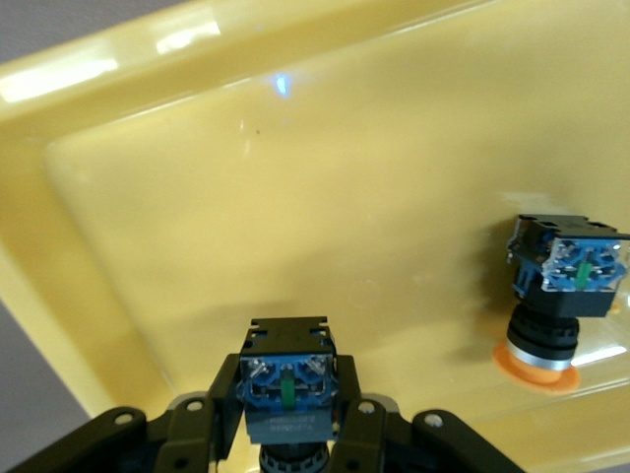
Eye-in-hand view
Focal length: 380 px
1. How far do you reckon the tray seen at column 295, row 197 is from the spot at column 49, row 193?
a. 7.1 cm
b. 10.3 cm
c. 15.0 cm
b.
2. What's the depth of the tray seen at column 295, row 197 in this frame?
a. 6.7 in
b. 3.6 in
a.
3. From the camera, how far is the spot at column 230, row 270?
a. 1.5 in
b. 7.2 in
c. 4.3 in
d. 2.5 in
b.
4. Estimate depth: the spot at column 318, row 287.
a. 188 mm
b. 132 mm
a.
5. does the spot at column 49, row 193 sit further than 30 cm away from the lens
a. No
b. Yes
a.
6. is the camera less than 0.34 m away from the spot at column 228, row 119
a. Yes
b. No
a.
